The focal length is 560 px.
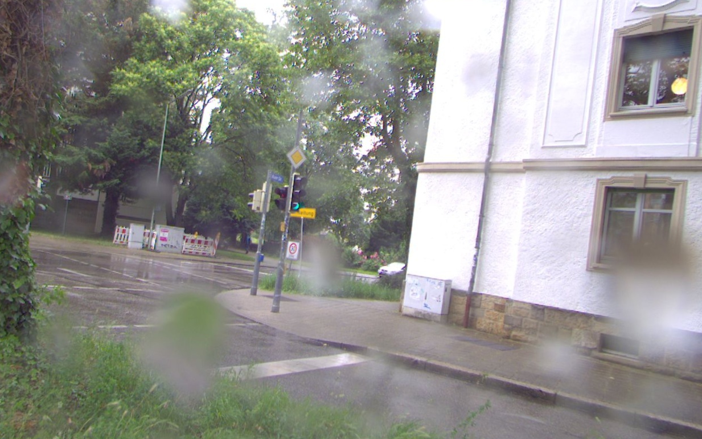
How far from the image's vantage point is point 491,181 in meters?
14.0

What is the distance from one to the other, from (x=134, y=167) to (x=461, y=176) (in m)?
24.4

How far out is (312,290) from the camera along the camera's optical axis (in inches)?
694

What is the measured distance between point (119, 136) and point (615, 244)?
26261mm

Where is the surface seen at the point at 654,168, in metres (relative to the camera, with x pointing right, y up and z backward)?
(5.71, 0.93, -11.53)

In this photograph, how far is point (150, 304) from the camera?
11143 mm

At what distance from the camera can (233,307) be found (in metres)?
13.1

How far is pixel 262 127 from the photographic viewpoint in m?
35.1

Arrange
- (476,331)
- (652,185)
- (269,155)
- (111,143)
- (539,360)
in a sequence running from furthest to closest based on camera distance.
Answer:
(269,155), (111,143), (476,331), (652,185), (539,360)

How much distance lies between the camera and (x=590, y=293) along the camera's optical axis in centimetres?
1204

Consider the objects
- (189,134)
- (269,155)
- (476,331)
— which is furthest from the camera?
(269,155)

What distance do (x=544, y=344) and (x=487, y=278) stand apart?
2.03 meters

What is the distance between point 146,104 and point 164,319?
2539 centimetres

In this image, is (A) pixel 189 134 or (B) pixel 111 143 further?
(A) pixel 189 134

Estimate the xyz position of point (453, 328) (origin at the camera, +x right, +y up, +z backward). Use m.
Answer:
(2.37, -2.49, -13.61)

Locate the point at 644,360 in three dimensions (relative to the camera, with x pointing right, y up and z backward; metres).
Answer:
(5.43, -2.54, -11.20)

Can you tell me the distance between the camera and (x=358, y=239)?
2721 inches

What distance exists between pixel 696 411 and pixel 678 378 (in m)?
2.78

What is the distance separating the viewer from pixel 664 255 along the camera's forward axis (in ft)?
38.9

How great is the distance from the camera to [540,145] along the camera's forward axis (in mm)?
13058

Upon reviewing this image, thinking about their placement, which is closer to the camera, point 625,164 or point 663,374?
point 663,374

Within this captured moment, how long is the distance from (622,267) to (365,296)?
30.4ft

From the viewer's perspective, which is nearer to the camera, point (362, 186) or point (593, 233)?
point (593, 233)
